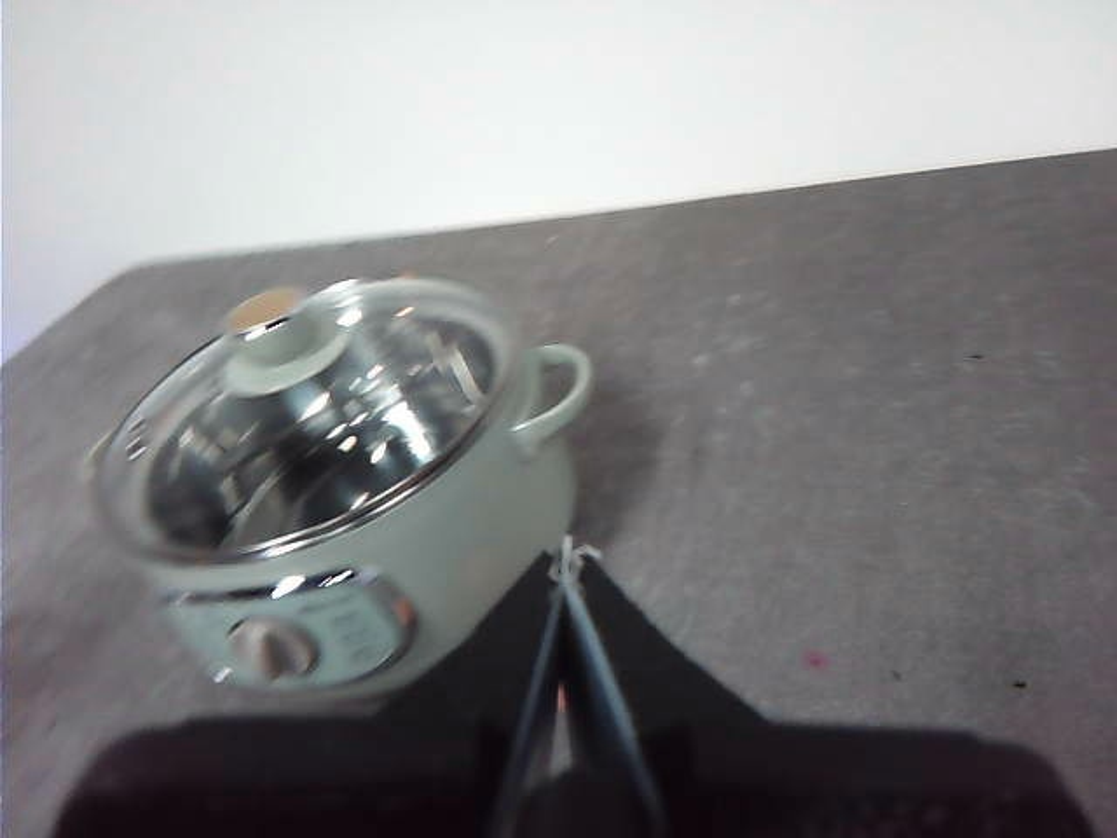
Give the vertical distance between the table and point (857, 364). It's 0.0in up.
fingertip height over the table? The drop is 10.2in.
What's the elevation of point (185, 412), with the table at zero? It's 4.9in up.
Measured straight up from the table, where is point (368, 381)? Its height is 3.6in.
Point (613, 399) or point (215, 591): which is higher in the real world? It's point (215, 591).
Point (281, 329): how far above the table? Its height is 7.3in.
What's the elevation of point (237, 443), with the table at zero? Its height is 3.6in.
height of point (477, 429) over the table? Its height is 5.2in.
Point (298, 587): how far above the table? It's 4.5in up.
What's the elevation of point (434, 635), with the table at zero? Its height is 2.0in.
